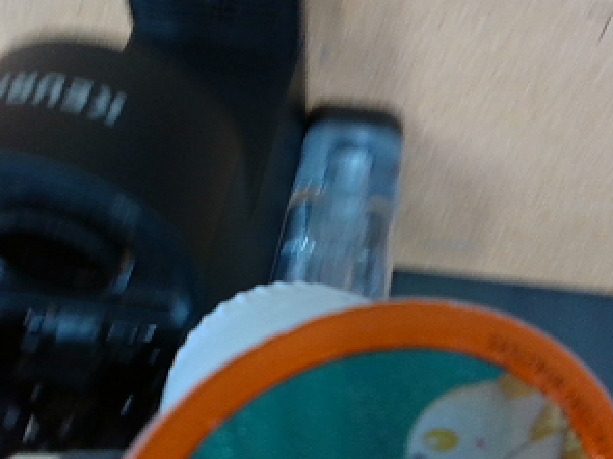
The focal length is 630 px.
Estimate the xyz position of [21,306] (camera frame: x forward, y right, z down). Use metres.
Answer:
(0.281, -0.124, 0.034)

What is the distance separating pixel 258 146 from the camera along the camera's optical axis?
1.232 ft

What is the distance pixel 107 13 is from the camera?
47.9 cm

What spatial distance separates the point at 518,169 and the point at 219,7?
0.274 meters

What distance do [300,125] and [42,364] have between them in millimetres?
274

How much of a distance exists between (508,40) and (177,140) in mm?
289

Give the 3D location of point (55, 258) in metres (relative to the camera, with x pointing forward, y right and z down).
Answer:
(0.275, -0.107, 0.012)

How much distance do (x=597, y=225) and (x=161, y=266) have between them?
44.4 cm

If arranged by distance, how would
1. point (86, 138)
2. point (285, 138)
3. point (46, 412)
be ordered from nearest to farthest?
point (86, 138) < point (46, 412) < point (285, 138)

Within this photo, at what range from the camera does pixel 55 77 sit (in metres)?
0.236

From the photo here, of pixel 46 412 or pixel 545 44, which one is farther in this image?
pixel 545 44

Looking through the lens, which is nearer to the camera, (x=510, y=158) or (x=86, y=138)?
(x=86, y=138)

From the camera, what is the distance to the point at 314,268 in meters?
0.452

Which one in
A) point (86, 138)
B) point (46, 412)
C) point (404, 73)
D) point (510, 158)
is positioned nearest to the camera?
point (86, 138)

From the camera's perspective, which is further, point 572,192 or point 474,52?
point 572,192

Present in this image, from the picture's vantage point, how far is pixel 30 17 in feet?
1.616

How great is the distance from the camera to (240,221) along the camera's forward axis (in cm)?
30.5

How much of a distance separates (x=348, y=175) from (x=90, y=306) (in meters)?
0.248

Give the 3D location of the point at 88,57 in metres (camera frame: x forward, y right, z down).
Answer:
(0.248, -0.084, -0.066)

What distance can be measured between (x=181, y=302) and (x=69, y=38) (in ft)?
0.373

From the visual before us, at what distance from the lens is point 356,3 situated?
0.439 metres

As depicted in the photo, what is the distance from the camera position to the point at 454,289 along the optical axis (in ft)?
2.104

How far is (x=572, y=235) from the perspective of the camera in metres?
0.580
